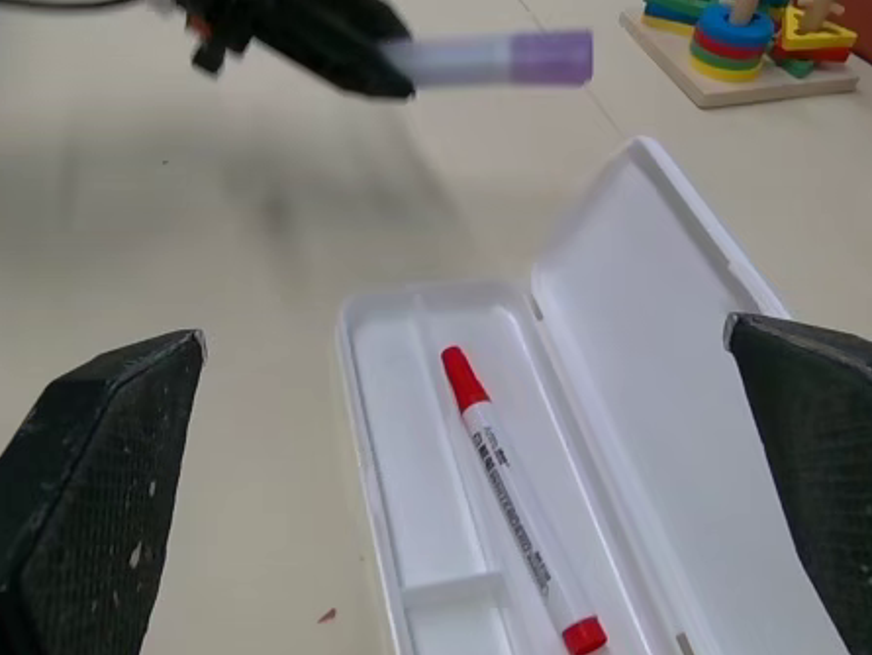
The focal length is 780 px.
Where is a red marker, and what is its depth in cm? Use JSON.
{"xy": [569, 610], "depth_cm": 25.7}
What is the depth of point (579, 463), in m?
0.302
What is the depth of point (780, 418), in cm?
9.0
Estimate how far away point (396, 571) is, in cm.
27.4
